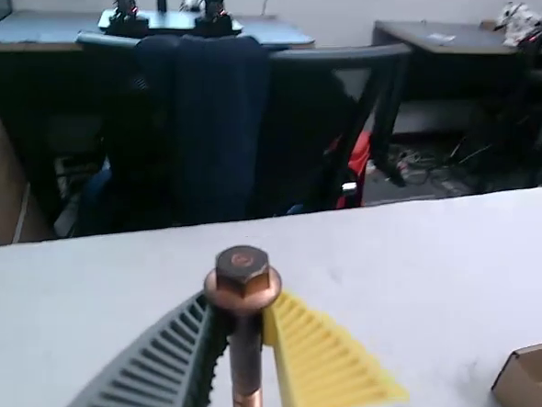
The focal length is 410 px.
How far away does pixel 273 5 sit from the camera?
237.4 cm

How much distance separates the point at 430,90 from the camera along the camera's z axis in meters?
2.507

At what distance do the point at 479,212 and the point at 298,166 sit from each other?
33.3 cm

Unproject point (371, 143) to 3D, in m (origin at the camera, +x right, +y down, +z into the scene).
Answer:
(0.622, -0.369, 2.582)

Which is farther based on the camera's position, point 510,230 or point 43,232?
point 43,232

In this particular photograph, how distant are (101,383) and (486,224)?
594mm

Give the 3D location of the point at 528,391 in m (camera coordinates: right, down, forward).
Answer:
(0.193, 0.141, 0.312)

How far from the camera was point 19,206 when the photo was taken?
154.4cm

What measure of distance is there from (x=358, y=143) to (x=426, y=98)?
1.216m

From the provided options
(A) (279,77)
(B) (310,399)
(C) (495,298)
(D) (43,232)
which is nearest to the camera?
(B) (310,399)

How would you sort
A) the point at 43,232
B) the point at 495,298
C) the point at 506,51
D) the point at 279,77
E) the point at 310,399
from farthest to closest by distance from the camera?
1. the point at 506,51
2. the point at 43,232
3. the point at 279,77
4. the point at 495,298
5. the point at 310,399

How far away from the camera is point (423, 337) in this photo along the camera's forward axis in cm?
39.7

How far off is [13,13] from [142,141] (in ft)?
7.171

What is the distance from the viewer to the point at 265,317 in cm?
11.3

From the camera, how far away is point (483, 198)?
63.8cm

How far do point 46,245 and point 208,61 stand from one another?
0.299 meters

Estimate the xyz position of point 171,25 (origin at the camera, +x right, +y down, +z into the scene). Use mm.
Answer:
(-274, -489, 1145)

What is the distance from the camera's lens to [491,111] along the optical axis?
2.630 m

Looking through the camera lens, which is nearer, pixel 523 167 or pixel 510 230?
pixel 510 230

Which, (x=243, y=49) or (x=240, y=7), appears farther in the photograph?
(x=240, y=7)

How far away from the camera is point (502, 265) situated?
50.0cm

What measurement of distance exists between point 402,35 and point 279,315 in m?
2.508

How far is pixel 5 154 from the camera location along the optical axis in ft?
5.039
